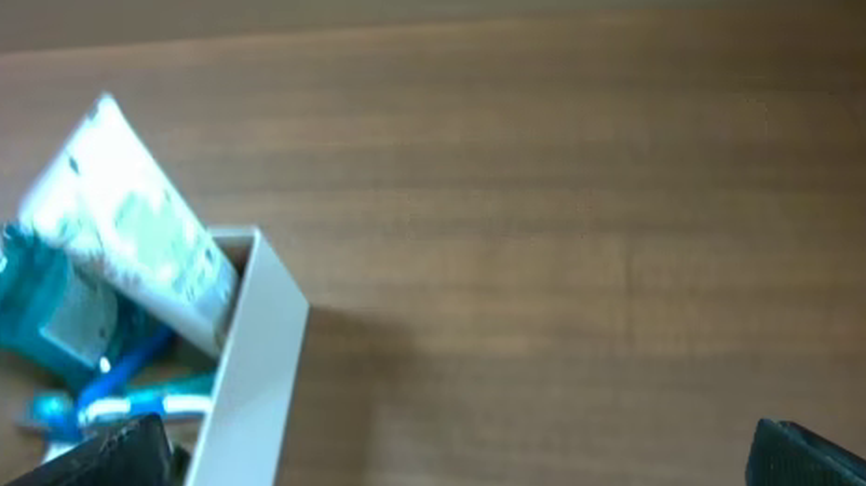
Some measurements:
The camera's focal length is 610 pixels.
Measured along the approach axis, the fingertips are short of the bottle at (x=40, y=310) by 23.2 cm.
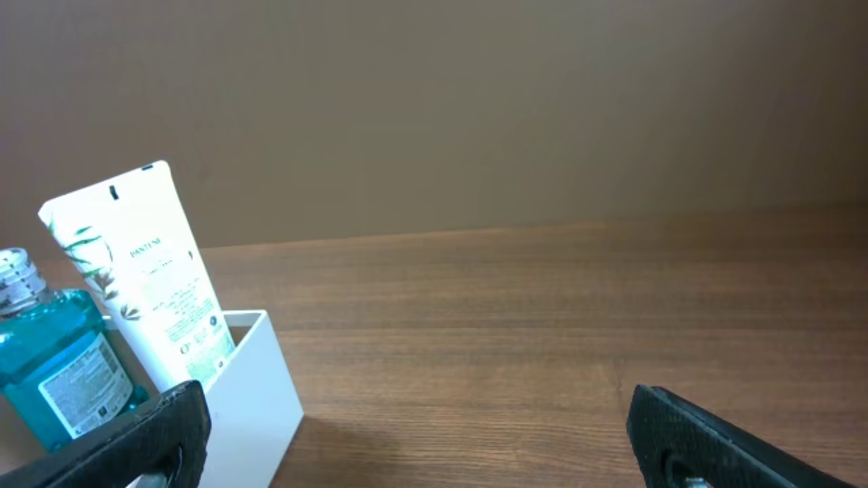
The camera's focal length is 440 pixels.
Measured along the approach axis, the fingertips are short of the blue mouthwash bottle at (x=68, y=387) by 14.9 cm.
